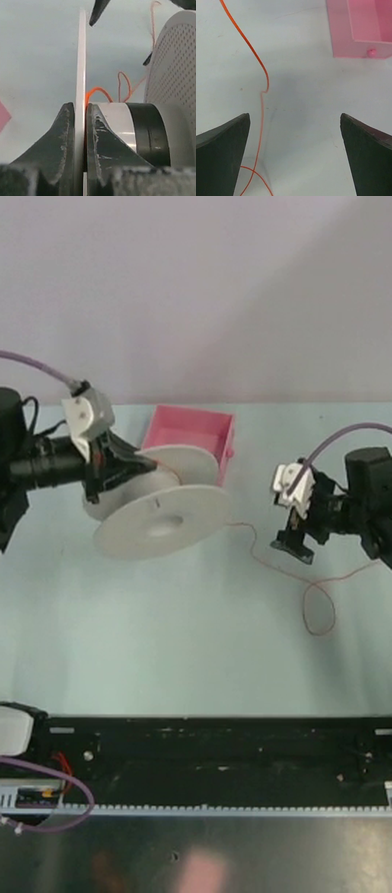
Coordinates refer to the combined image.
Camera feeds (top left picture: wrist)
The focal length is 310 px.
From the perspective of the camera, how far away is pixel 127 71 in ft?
1.86

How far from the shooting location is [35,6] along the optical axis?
66.0 cm

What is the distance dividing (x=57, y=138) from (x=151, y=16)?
1.856 ft

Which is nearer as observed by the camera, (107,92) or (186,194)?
(186,194)

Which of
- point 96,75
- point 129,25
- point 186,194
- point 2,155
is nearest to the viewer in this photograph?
point 186,194

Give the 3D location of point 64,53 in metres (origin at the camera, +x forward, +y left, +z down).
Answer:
(0.597, 0.066, -0.087)

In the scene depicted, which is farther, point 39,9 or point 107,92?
point 39,9

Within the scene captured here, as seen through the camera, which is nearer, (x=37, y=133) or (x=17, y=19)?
(x=37, y=133)

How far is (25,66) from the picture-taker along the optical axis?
59.0cm

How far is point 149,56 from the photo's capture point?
559mm

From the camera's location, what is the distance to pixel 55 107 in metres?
0.55

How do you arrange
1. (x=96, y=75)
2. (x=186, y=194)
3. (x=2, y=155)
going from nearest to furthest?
1. (x=186, y=194)
2. (x=2, y=155)
3. (x=96, y=75)

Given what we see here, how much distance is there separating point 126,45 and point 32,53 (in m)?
0.18

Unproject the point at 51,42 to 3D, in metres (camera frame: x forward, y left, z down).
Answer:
(0.612, 0.095, -0.112)

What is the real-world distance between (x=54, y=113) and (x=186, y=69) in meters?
0.39

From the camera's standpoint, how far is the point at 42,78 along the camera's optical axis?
1.889 feet

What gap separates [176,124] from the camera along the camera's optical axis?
0.17m

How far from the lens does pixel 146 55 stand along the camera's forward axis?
581 millimetres

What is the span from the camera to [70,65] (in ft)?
1.91

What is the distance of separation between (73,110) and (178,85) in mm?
78

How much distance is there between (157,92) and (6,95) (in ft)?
1.32

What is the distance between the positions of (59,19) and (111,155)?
586mm

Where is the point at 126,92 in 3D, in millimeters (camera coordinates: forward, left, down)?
(549, -49, -11)
